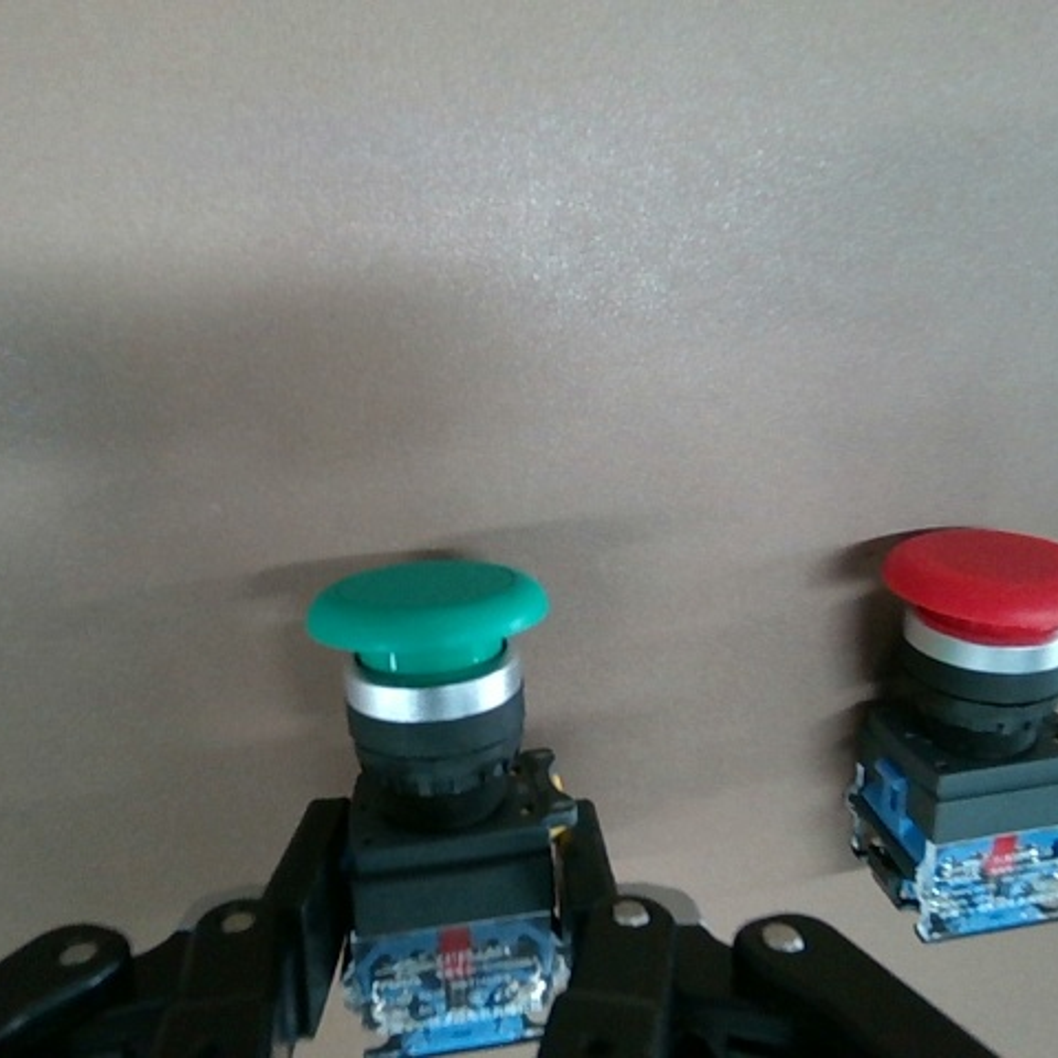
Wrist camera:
Check whether the green-capped button seen at (426, 622) measures more than 2 cm from side to side. True or false? -> true
Quick check: how far is the red-capped button seen at (984, 585) from the green-capped button seen at (426, 622)? -> 10 cm
How far off is the red-capped button seen at (984, 585) from whoever took this picture? -> 15 cm
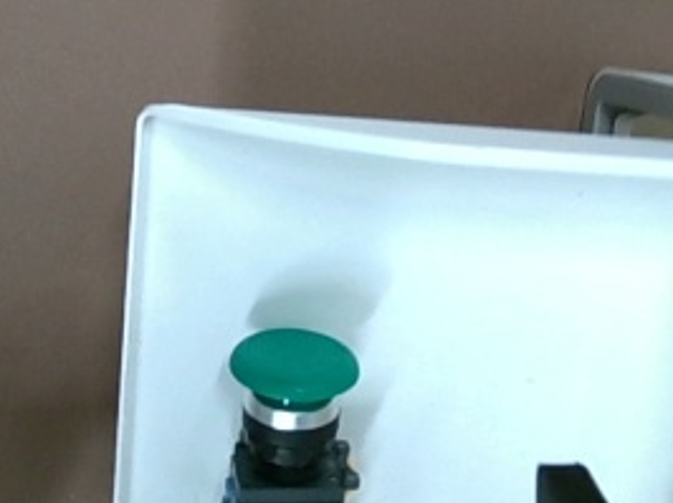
How far off is the green-capped button seen at (292, 370) from whoever took this picture? -> 29 cm
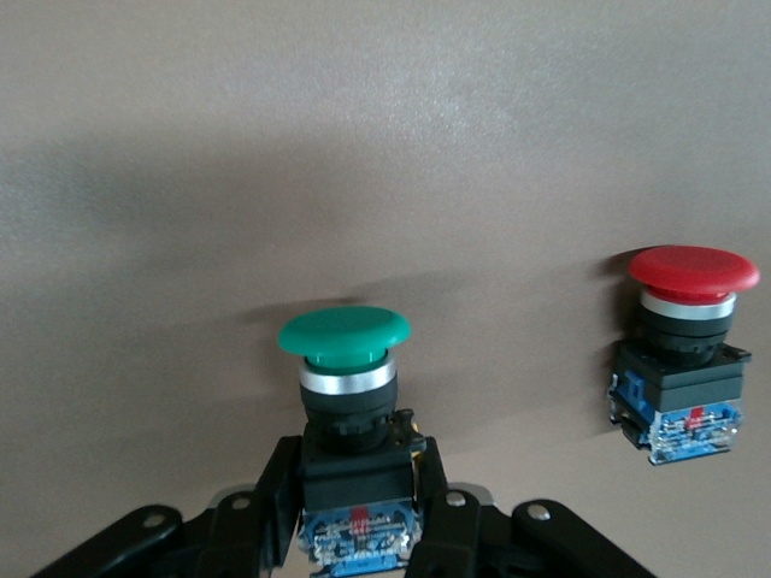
How far off is the red-capped button seen at (681, 273) from whoever took this picture? -> 16 cm
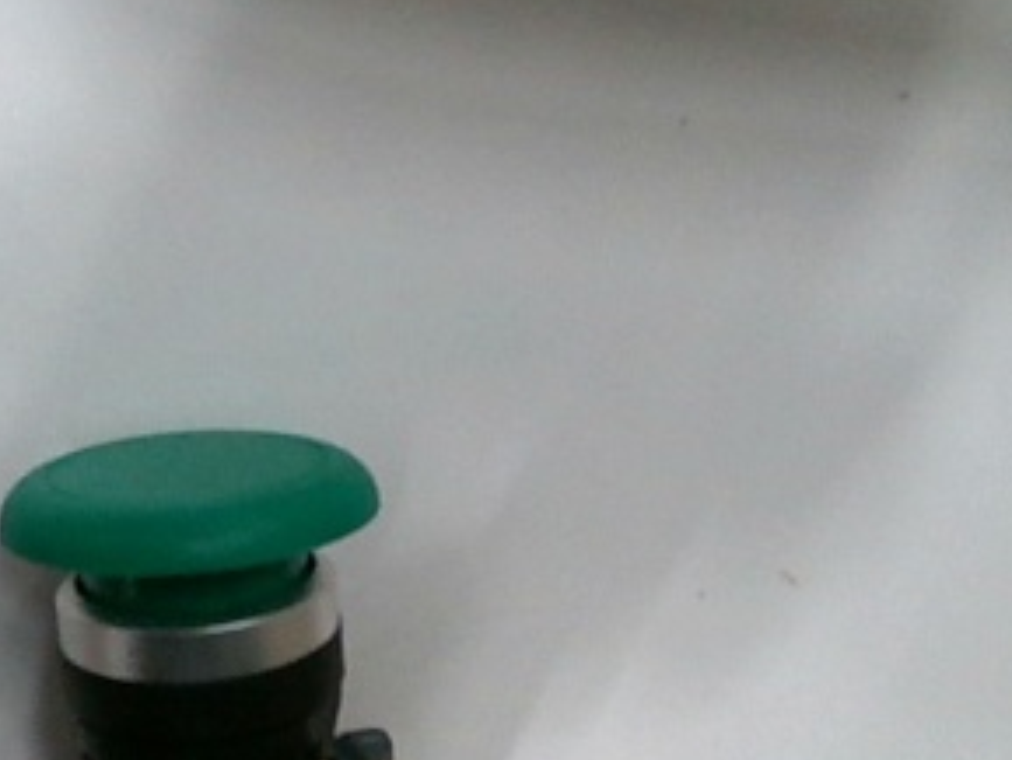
How far off is the green-capped button seen at (187, 527) from whoever took this picture? -> 13 cm
